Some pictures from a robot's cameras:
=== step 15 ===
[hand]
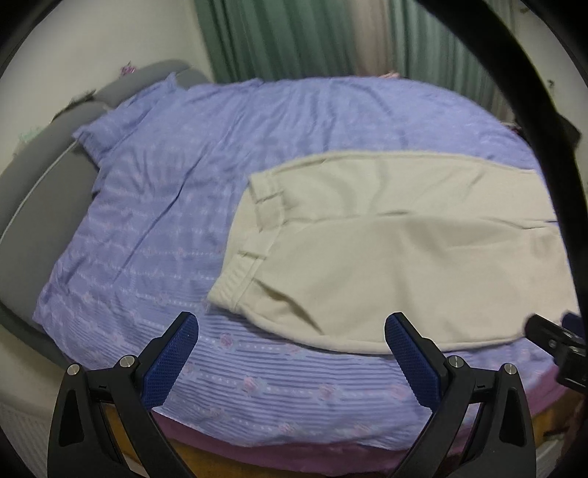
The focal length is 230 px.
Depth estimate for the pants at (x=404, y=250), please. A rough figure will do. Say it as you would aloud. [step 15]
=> Thirty centimetres.
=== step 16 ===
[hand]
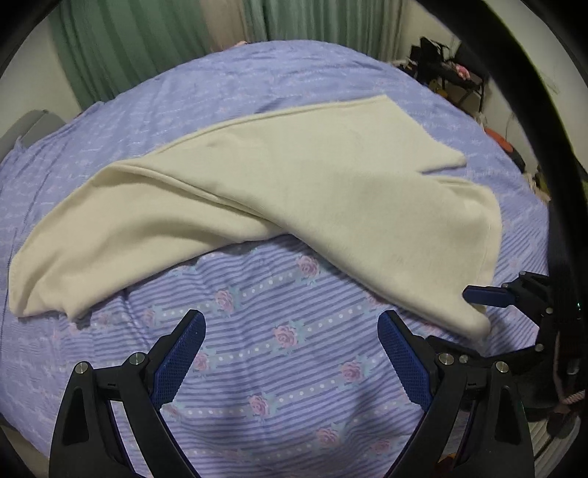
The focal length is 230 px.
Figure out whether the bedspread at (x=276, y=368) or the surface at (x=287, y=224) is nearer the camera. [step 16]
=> The bedspread at (x=276, y=368).
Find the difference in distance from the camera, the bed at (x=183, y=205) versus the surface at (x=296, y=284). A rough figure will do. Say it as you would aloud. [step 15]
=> Eighteen centimetres.
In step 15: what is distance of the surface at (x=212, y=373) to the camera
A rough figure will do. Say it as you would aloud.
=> Twenty-four centimetres.
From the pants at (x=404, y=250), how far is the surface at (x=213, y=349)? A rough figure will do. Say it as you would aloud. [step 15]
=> Thirty centimetres.
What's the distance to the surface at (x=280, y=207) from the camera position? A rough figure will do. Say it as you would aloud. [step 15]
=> Thirty-nine centimetres.
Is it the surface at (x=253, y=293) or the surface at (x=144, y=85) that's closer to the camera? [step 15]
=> The surface at (x=253, y=293).
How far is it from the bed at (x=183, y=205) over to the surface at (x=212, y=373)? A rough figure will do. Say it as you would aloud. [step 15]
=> Thirty-seven centimetres.
